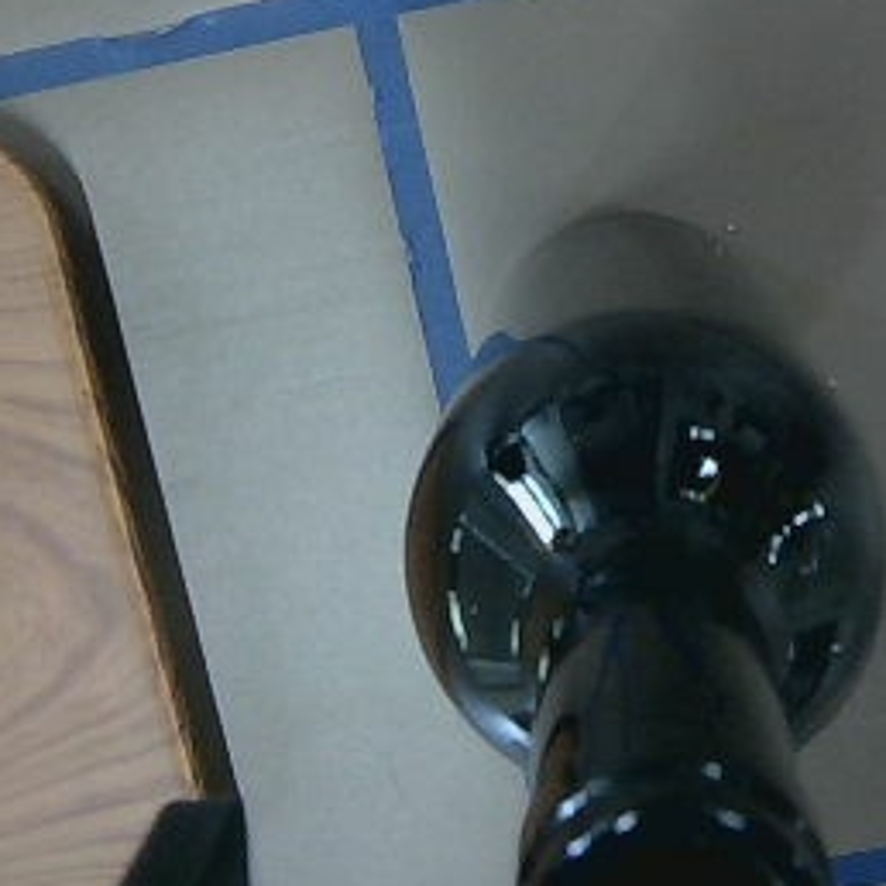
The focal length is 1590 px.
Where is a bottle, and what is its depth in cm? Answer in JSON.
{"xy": [640, 516], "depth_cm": 21.1}
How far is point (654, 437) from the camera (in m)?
0.218
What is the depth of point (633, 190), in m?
0.384
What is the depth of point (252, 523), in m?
0.397
